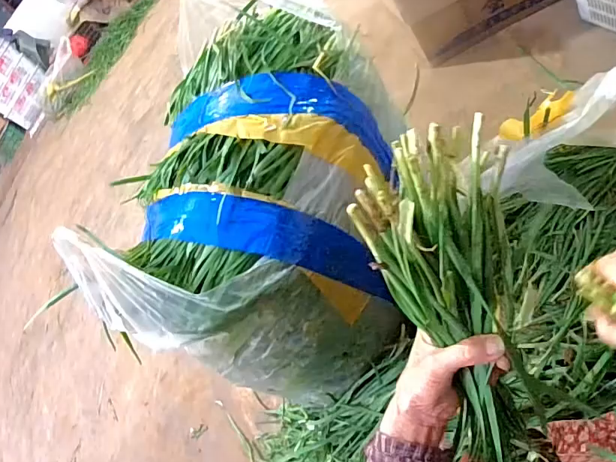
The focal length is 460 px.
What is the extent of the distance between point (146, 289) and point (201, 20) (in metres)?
0.425

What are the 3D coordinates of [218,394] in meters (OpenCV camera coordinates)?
(-0.252, 0.409, 1.134)

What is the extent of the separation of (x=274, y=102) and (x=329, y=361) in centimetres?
37.4

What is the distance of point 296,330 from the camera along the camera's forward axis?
590mm

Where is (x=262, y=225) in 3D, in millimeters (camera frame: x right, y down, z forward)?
(-52, -7, 522)

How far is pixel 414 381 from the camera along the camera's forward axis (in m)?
0.350

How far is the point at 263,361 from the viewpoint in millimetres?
620

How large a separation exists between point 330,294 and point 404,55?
0.952m

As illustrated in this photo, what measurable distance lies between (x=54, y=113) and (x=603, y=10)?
3846mm

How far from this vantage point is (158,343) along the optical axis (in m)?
0.511

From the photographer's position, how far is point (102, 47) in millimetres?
3327

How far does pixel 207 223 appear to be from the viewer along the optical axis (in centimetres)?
54.2

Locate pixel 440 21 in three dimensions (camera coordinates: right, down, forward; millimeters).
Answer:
(307, -541, 1064)

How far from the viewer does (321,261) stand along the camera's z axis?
0.545 m

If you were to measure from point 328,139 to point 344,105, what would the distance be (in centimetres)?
5.5

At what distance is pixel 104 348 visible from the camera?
5.183ft

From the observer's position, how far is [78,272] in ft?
2.001
